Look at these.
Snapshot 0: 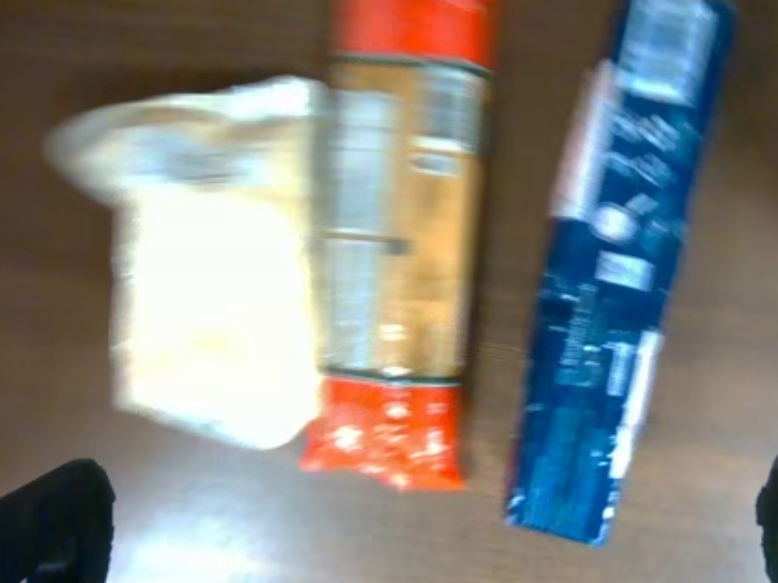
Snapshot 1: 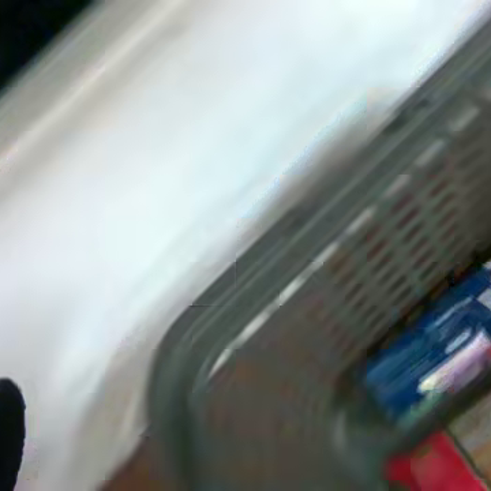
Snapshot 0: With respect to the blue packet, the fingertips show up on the left side of the frame.
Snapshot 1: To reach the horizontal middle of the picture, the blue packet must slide left.
